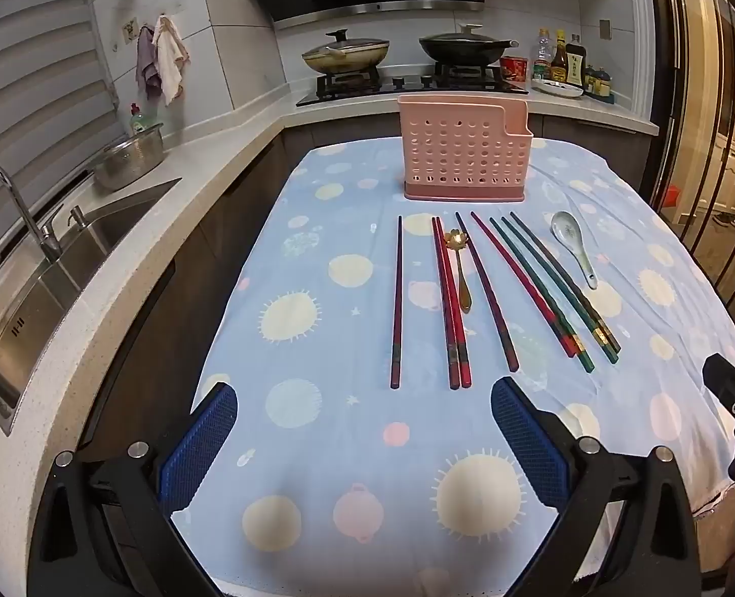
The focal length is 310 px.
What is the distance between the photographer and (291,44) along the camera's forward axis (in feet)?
3.33

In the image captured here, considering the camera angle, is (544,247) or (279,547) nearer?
(279,547)

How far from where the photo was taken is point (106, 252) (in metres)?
0.59

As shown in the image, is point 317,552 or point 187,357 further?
point 187,357

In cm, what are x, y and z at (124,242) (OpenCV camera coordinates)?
(-37.7, -8.4, 37.1)

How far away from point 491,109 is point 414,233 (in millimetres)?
194

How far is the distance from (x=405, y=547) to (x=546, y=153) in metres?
0.70

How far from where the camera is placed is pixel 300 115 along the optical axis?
2.531 feet

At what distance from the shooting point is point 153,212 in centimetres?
42.7

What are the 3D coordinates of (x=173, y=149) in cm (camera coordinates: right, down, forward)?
(-63.6, -48.7, 79.6)

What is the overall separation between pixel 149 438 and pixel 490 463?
412mm

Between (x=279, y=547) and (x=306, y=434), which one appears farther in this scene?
(x=306, y=434)

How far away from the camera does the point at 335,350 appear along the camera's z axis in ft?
0.90

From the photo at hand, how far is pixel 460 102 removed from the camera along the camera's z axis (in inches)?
14.38

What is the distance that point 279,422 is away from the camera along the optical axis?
23.1 centimetres

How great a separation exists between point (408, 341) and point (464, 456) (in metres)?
0.11

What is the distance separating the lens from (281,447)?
0.22m

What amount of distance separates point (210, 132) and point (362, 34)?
796 millimetres

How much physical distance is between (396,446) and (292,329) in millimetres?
150

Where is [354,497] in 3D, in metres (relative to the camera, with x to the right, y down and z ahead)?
(-0.008, 0.138, 0.185)

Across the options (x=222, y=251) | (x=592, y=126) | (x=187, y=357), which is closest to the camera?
(x=187, y=357)

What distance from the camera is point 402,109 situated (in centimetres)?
34.3

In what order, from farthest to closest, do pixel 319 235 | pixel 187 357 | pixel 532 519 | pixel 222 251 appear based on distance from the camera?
pixel 222 251
pixel 187 357
pixel 319 235
pixel 532 519
